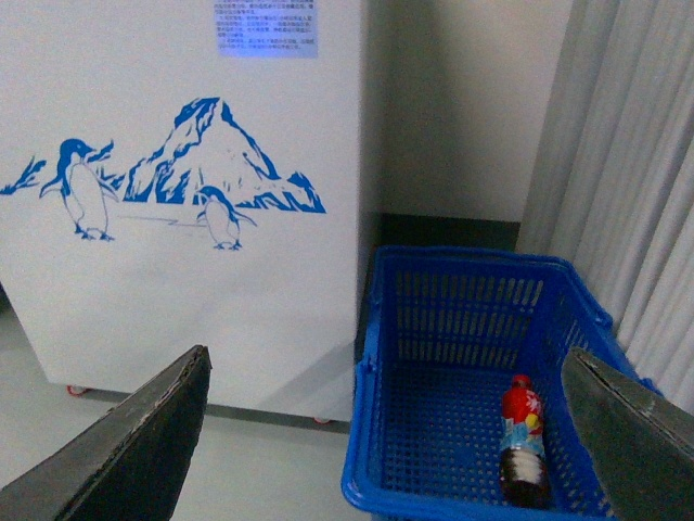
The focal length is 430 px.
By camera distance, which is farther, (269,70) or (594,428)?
(269,70)

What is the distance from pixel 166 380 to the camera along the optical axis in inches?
3.30

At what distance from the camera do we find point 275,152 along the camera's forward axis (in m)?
0.486

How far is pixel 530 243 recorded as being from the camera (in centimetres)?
87.8

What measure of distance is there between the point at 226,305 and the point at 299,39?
1.158 ft

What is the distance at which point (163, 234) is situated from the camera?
0.558 m

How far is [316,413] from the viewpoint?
0.717 meters

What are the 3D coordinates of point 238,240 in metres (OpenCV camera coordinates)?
(-0.139, -0.032, 0.549)

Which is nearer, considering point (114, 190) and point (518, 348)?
point (114, 190)

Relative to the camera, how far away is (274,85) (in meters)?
0.450

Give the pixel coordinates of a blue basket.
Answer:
(380,435)

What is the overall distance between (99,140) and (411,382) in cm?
62.1

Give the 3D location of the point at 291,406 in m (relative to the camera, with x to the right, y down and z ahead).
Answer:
(-0.093, 0.232, 0.712)

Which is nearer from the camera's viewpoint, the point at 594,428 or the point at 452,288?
the point at 594,428

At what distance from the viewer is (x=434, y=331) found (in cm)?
79.8

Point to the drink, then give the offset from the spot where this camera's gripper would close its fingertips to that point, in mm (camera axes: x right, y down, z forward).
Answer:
[523,443], offset (253, 241, 536)

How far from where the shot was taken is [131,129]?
0.492m

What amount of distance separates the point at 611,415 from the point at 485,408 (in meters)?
0.728

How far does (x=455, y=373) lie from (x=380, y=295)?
0.885ft
